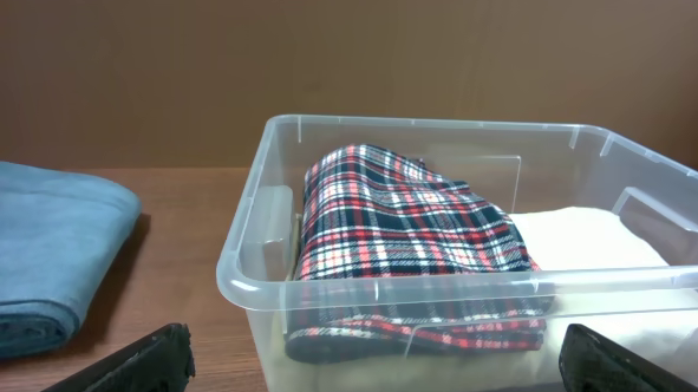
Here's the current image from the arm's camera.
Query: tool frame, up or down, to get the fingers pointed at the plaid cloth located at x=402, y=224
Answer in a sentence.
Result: In the tool frame, pointing straight at the plaid cloth located at x=402, y=224 requires the gripper to move down.
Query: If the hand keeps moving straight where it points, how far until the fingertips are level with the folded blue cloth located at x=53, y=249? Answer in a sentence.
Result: Projected onto the approach axis, the distance from the fingertips to the folded blue cloth located at x=53, y=249 comes to 0.198 m.
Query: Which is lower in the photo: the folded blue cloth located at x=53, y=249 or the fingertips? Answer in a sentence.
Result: The fingertips are lower in the photo.
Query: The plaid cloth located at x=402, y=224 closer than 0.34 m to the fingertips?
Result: Yes.
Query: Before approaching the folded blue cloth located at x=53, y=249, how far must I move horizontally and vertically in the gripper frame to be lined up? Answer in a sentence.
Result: To line the gripper up with the folded blue cloth located at x=53, y=249 in its own frame, it should move 0.273 m left and 0.100 m down.
